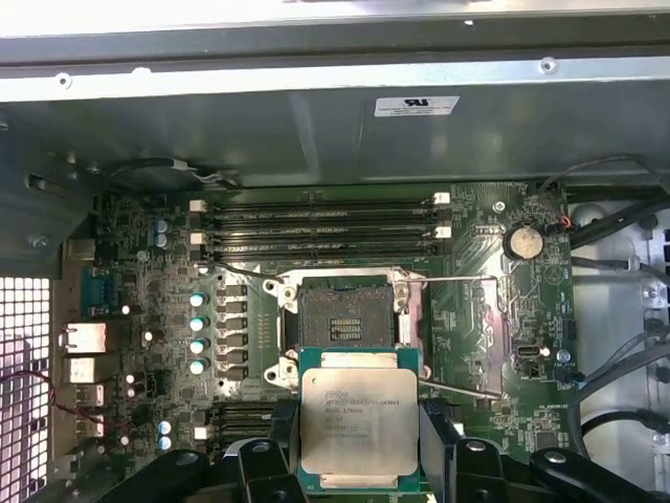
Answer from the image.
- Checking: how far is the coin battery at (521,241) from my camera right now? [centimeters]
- 25.6 cm
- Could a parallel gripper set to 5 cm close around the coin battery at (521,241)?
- Yes
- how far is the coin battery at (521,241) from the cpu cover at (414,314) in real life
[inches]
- 3.2 in
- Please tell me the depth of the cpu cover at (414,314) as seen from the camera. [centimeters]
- 25.0 cm
